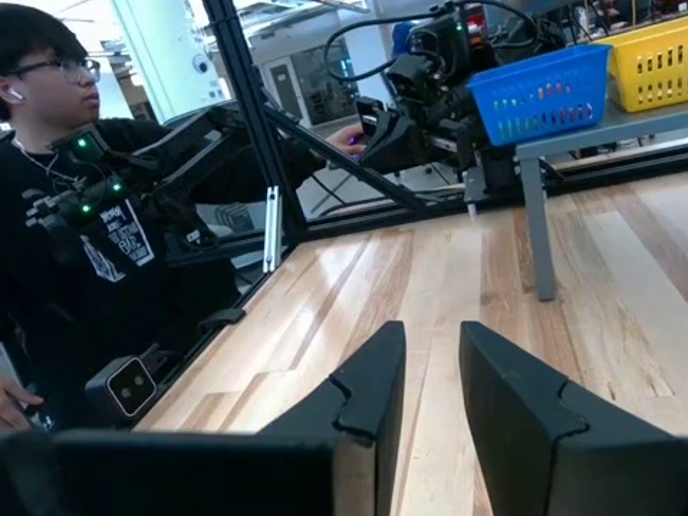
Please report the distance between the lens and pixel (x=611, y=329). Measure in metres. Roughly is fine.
0.36 metres
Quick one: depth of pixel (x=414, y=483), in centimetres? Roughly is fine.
29 centimetres
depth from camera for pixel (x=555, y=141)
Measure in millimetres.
367 millimetres
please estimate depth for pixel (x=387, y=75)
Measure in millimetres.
580 millimetres
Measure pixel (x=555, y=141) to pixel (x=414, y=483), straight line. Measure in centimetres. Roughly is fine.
28 centimetres
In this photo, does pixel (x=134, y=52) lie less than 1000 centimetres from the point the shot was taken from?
Yep
